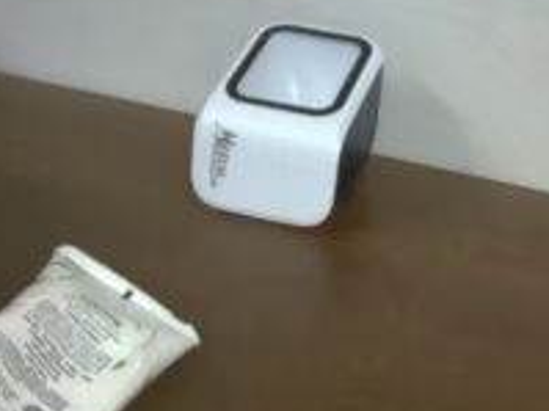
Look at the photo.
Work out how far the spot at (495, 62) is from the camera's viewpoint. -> about 59.3 centimeters
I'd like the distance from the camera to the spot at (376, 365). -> about 42.1 centimeters
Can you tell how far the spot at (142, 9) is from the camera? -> about 69.8 centimeters
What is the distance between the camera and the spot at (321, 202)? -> about 53.4 centimeters
